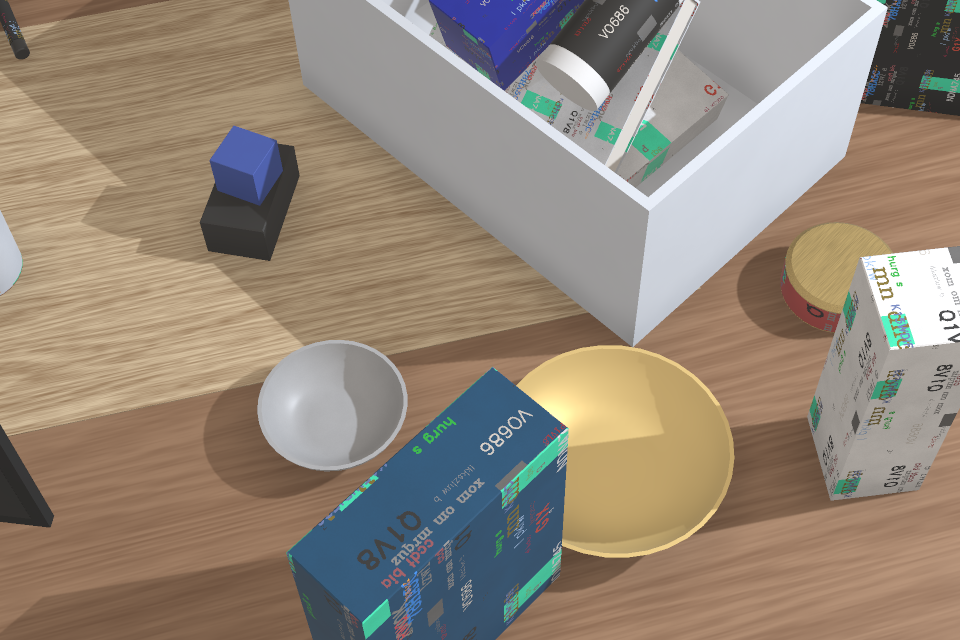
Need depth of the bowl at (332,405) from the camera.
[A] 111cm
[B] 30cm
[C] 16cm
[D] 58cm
[A]
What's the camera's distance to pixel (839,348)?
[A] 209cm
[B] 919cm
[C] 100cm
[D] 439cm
[C]
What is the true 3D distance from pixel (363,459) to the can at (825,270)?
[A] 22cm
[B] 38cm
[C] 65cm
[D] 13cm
[B]
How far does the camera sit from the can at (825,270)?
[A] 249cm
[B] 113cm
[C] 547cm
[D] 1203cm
[B]
